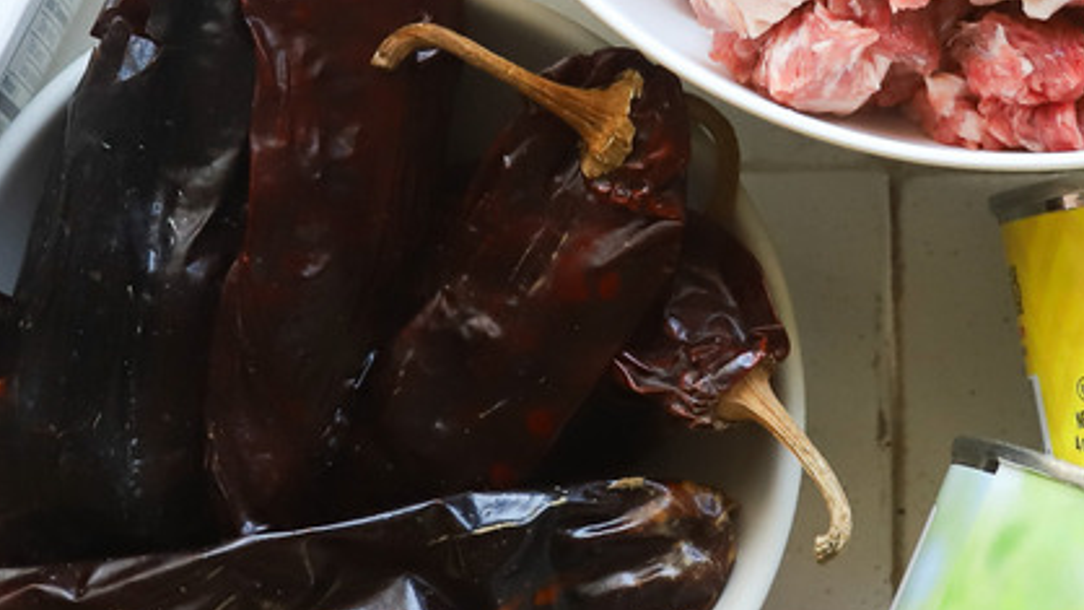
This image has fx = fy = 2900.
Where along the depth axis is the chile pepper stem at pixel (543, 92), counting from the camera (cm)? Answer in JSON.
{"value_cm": 49.6}

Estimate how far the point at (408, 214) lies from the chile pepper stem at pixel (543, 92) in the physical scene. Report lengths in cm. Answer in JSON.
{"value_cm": 4.0}

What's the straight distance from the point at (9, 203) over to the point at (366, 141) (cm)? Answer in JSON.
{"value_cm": 7.1}

